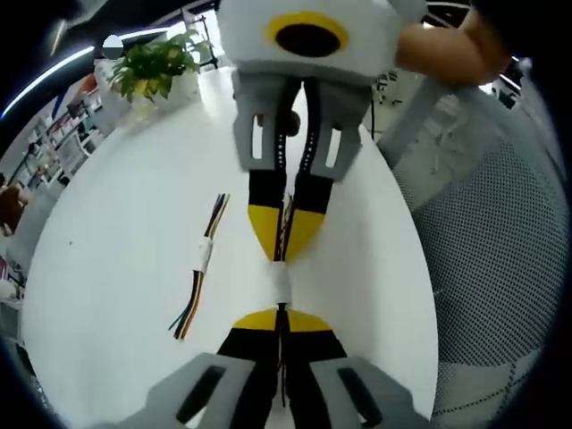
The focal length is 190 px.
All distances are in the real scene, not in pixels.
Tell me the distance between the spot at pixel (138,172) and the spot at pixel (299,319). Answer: 38.6 cm.
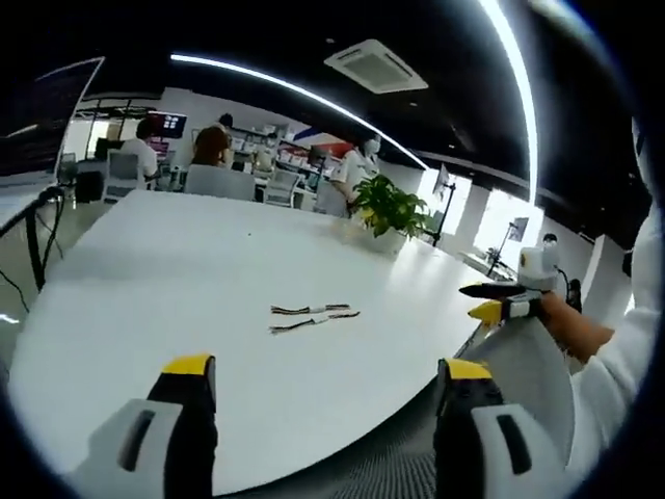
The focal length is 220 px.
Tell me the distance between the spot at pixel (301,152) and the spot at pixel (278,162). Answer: 86.8 cm.
